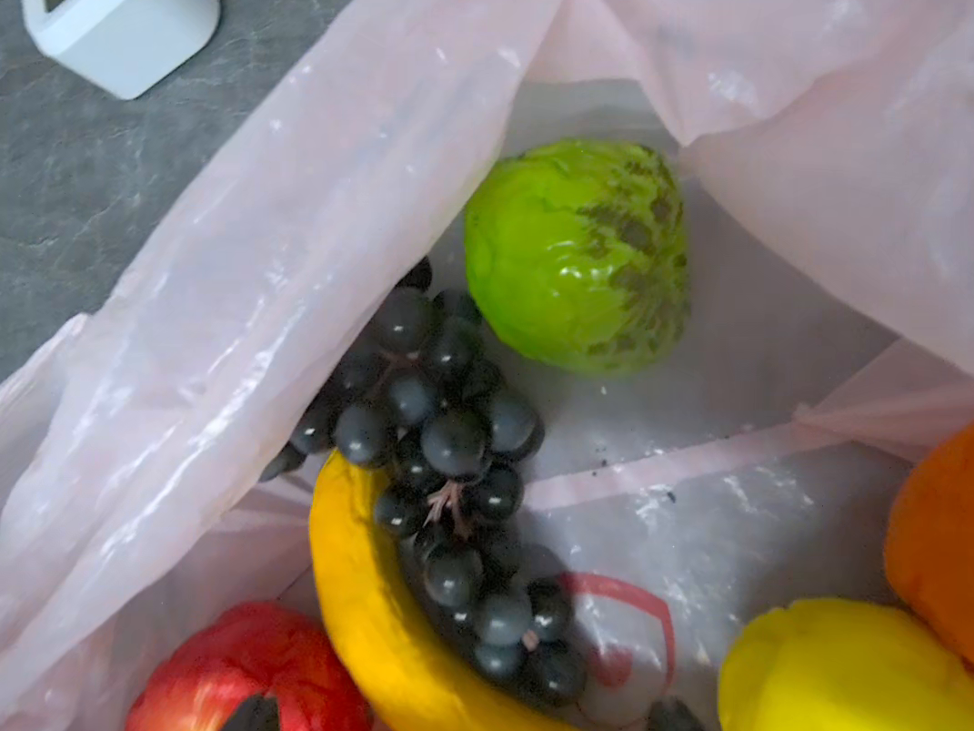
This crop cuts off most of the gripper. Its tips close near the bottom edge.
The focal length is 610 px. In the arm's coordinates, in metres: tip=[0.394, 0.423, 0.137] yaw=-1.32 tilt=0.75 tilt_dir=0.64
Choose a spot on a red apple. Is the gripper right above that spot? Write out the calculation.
Red apple: pixel (262, 649)
Going straight down, the gripper lands at: (570, 617)
Offset right in the picture ~ -0.088 m
Offset up in the picture ~ -0.007 m
Picture right, in the arm's axes = (cos(yaw), sin(yaw)) = (cos(-1.32), sin(-1.32)) = (0.248, -0.969)
Picture up, in the arm's axes = (-sin(yaw), cos(yaw)) = (0.969, 0.248)
Move = offset right * picture right + offset up * picture up = -0.088 * (0.248, -0.969) + (-0.007) * (0.969, 0.248) = (-0.029, 0.084) m
Goal = tip + move = (0.394, 0.423) + (-0.029, 0.084) = (0.365, 0.507) m
Length of the move = sqrt((-0.029)**2 + 0.084**2) = 0.089 m
Lined up (within 0.02 m)? 0.089 >= 0.02, so no
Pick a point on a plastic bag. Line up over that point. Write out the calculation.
Plastic bag: pixel (935, 129)
Going straight down, the gripper lands at: (570, 617)
Offset right in the picture ~ 0.080 m
Offset up in the picture ~ 0.087 m
Picture right, in the arm's axes = (cos(yaw), sin(yaw)) = (cos(-1.32), sin(-1.32)) = (0.248, -0.969)
Picture up, in the arm's axes = (-sin(yaw), cos(yaw)) = (0.969, 0.248)
Move = offset right * picture right + offset up * picture up = 0.080 * (0.248, -0.969) + 0.087 * (0.969, 0.248) = (0.104, -0.056) m
Goal = tip + move = (0.394, 0.423) + (0.104, -0.056) = (0.498, 0.367) m
Length of the move = sqrt(0.104**2 + (-0.056)**2) = 0.118 m
Lined up before moving (within 0.02 m)? 0.118 >= 0.02, so no
